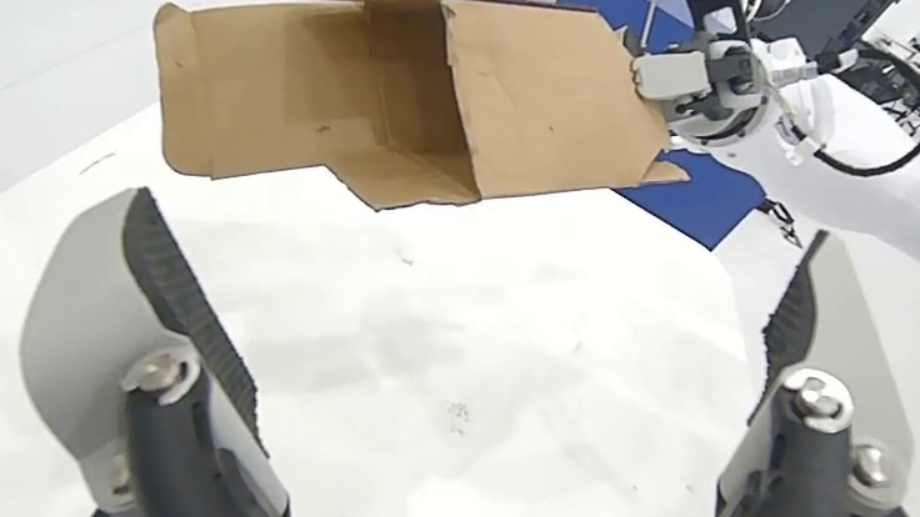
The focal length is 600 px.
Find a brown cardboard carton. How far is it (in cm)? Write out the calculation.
Position in the image: (421, 95)
Edge pixels: (162, 112), (632, 79)
Size in the image = √((632 − 162)² + (112 − 79)²) = 471 px
Real size ≈ 19.3 cm
Depth = focal length × real size / size in the image = 600 × 19.3 / 471 = 24.6 cm
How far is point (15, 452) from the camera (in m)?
0.26
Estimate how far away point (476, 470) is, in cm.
37.5
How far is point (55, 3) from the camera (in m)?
1.58
